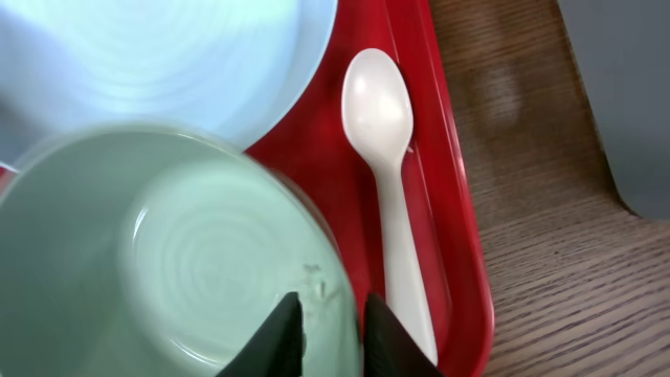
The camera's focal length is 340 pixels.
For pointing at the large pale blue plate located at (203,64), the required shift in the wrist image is up.
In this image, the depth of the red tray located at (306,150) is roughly 6 inches.
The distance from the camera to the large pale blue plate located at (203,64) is 6 inches.
